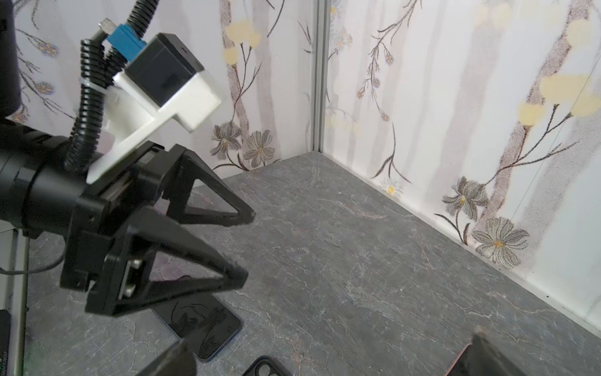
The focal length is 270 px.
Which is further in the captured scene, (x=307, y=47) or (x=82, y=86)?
(x=307, y=47)

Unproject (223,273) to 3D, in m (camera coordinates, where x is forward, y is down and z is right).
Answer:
(0.190, 0.055, -0.051)

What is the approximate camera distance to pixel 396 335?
40.6 centimetres

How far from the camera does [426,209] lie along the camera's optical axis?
2.181 feet

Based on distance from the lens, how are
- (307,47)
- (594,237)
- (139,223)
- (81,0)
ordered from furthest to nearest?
(307,47), (81,0), (594,237), (139,223)

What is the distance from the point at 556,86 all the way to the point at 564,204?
0.619ft

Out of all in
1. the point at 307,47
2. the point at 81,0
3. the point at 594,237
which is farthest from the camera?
the point at 307,47

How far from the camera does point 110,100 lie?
18.0 centimetres

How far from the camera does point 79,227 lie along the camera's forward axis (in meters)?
0.16

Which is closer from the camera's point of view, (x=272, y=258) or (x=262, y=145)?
(x=272, y=258)

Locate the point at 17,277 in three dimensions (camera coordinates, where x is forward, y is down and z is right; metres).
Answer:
(0.513, 0.144, -0.475)

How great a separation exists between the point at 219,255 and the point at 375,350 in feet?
1.05

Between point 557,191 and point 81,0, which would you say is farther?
point 81,0

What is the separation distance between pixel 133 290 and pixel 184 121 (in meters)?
0.10

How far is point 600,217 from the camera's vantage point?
0.40 meters

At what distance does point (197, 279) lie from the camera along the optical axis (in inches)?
7.63

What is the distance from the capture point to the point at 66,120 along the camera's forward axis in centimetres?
58.4

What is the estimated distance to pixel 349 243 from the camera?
0.57 metres

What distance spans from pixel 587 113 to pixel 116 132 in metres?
0.60

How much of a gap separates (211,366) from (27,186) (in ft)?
1.02

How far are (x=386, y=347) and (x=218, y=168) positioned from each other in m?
0.61

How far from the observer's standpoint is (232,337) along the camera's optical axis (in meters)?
0.41

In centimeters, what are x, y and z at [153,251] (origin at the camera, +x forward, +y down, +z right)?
(16.9, 3.5, -8.5)
